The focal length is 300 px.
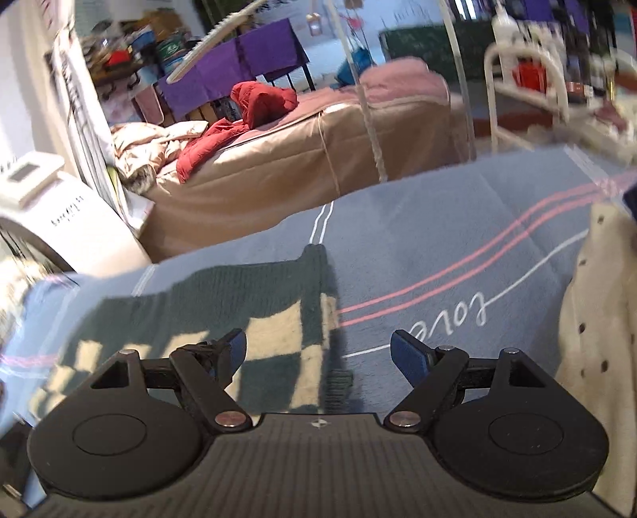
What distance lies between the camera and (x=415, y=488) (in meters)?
0.036

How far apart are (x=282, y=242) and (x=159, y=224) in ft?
3.376

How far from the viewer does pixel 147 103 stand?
1.650 meters

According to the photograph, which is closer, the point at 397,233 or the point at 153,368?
the point at 153,368

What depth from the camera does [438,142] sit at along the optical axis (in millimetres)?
952

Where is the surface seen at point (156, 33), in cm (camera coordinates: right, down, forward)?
(-134.5, -184.7, 157.3)

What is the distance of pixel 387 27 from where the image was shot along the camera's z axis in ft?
8.103

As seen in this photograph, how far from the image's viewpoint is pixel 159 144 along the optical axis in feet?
3.653

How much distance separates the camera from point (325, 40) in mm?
2252

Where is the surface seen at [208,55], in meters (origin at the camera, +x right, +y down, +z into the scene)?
(-0.728, -1.323, 1.464)

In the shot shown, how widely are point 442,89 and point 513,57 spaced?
35.3cm

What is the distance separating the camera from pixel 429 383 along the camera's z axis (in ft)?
0.230

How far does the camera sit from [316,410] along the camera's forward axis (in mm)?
165

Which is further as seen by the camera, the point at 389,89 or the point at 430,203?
the point at 389,89

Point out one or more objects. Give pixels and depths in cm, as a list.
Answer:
- blue bedsheet (418, 255): 26.3 cm
- white machine (75, 235): 78.6 cm

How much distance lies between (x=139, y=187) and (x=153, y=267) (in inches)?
32.19

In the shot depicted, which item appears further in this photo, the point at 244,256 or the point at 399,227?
the point at 244,256

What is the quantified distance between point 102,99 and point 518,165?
7.246ft
